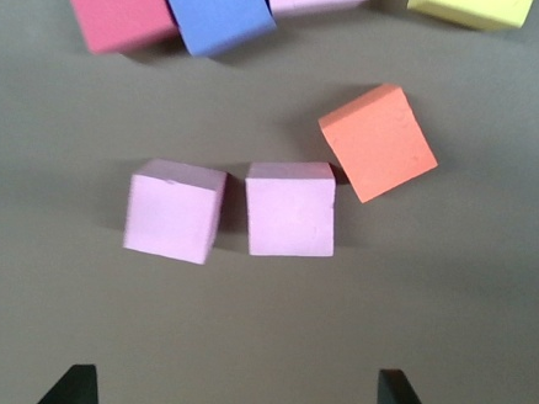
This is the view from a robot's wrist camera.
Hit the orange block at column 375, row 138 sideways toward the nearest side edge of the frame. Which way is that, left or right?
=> right
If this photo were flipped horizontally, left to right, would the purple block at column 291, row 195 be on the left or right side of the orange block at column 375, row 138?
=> right
